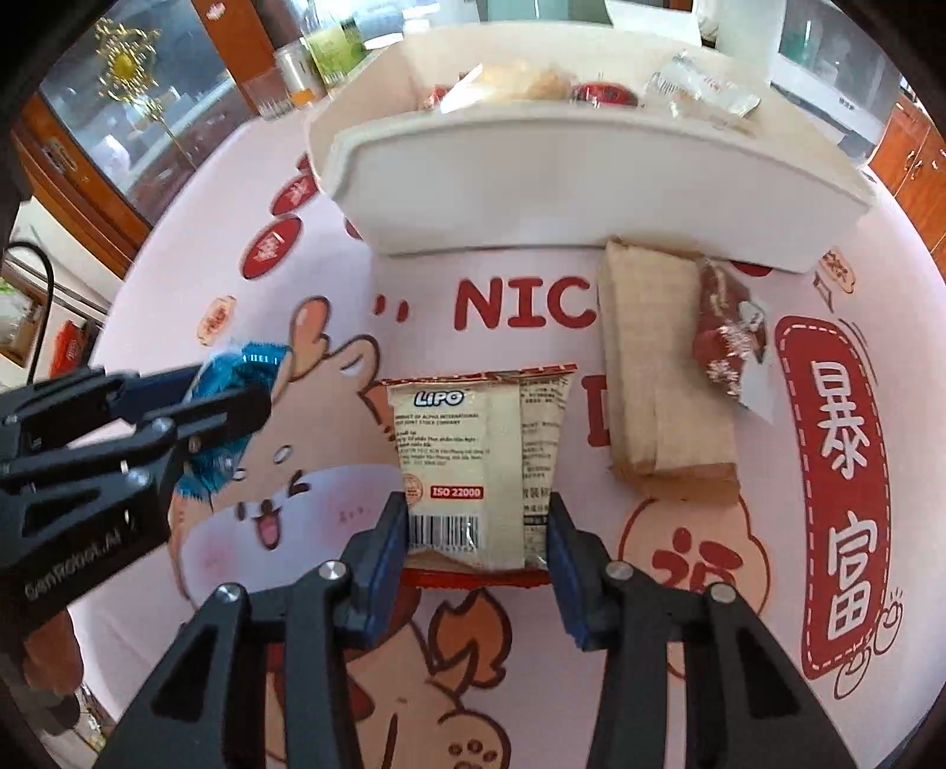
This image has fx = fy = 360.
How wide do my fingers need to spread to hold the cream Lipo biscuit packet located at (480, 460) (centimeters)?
About 4.7 centimeters.

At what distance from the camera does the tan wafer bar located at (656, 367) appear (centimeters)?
The depth is 13.3 centimeters.

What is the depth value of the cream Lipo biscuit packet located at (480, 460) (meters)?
Estimated at 0.107 meters.

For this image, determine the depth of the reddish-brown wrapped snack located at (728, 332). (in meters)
Its depth is about 0.122 meters.

